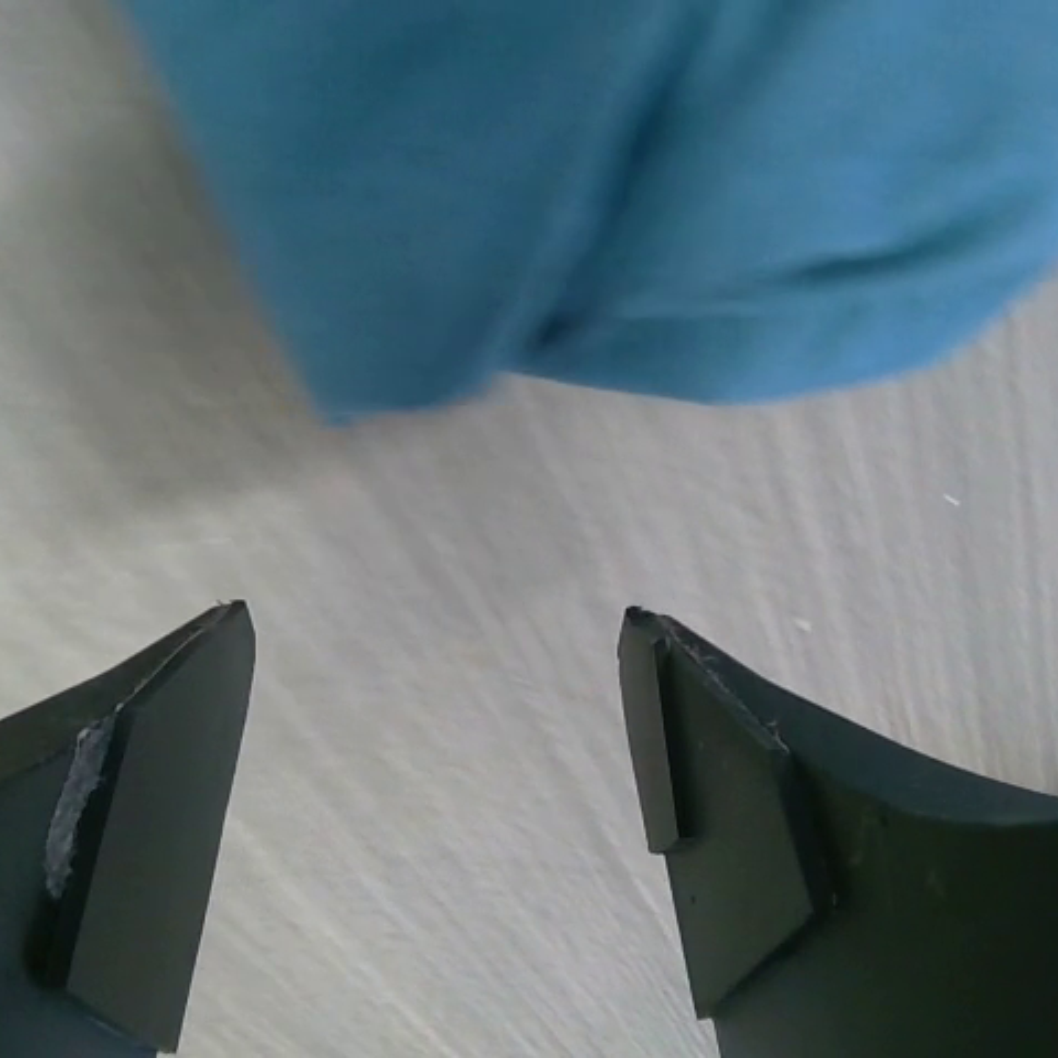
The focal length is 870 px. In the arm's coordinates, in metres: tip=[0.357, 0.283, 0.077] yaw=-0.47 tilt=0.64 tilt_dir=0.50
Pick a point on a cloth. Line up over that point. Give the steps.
Cloth: pixel (695, 199)
Going straight down, the gripper lands at: (344, 521)
Gap right in the image ≈ 0.036 m
Gap up in the image ≈ 0.070 m
Image right, in the arm's axes = (cos(yaw), sin(yaw)) = (cos(-0.47), sin(-0.47)) = (0.892, -0.453)
Image up, in the arm's axes = (-sin(yaw), cos(yaw)) = (0.453, 0.892)
Move = gap right × image right + gap up × image up = 0.036 × (0.892, -0.453) + 0.070 × (0.453, 0.892) = (0.064, 0.046) m
Target = tip + move = (0.357, 0.283) + (0.064, 0.046) = (0.421, 0.329) m
Distance to move = √(0.064² + 0.046²) = 0.079 m
Lined up already (within 0.02 m)? 0.079 ≥ 0.02, so no
